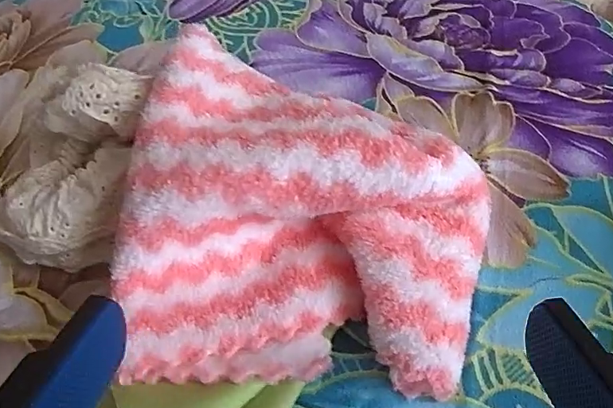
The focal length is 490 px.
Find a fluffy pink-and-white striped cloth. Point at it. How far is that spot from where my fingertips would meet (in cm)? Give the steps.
Where the fingertips would meet: pixel (325, 292), depth ≈ 12.9 cm
Fluffy pink-and-white striped cloth: pixel (279, 215), depth ≈ 14.8 cm
Forward = object depth - fingertip depth = 14.8 - 12.9 = 1.9 cm
Right of the fingertips ≈ -1.4 cm
Down from the fingertips ≈ -1.9 cm
Distance = sqrt(forward^2 + right^2 + down^2) = sqrt(1.9^2 + (-1.4)^2 + (-1.9)^2) = 3.0 cm
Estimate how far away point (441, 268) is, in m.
0.147
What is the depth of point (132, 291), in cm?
14.6
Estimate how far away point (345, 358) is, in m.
0.153
